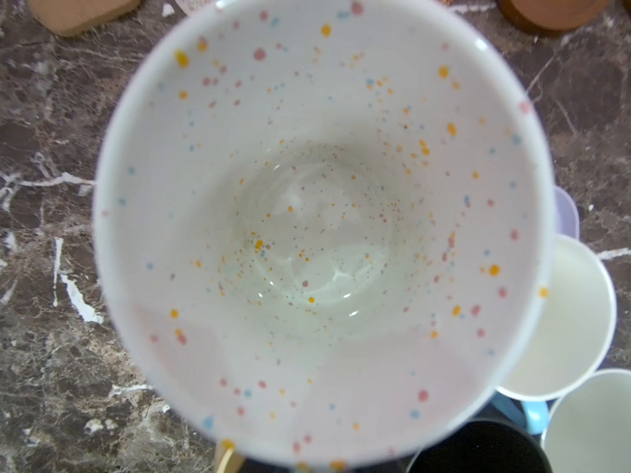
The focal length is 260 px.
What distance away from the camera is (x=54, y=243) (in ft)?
0.753

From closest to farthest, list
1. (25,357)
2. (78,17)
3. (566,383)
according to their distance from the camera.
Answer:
(566,383), (78,17), (25,357)

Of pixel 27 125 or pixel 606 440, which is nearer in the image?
pixel 606 440

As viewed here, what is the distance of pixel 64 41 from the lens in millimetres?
221

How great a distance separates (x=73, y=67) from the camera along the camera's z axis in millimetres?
222

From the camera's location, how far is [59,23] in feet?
0.698

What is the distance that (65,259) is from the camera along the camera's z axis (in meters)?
0.231

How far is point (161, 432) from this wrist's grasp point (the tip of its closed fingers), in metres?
0.234

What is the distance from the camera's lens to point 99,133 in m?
0.225

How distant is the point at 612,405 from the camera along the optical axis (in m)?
0.180

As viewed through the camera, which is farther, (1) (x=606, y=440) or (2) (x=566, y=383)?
(1) (x=606, y=440)

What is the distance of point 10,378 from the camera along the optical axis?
235 mm

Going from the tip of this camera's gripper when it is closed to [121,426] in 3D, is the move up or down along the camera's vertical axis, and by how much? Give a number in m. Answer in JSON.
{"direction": "down", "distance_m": 0.109}

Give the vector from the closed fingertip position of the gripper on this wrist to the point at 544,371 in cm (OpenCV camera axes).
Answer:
(12.8, 2.0, 5.2)

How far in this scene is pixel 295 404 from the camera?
0.062m

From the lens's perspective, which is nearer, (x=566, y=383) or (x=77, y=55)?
(x=566, y=383)

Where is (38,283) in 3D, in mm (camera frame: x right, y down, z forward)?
(-239, 38, 231)

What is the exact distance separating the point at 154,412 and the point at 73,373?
0.251 ft

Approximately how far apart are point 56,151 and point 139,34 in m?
0.116

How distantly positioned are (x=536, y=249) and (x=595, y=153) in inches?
11.63

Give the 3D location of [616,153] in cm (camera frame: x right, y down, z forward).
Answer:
(27.8, -7.1, 24.0)

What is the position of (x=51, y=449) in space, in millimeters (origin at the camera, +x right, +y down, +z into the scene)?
(-237, 179, 240)

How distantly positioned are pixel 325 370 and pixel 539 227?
0.060 meters

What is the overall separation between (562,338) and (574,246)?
55 mm

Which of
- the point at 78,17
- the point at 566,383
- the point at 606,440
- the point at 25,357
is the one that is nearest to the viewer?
the point at 566,383

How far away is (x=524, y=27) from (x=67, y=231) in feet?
1.402

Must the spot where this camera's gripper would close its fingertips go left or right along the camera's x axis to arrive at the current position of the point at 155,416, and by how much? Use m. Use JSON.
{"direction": "left", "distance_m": 0.145}
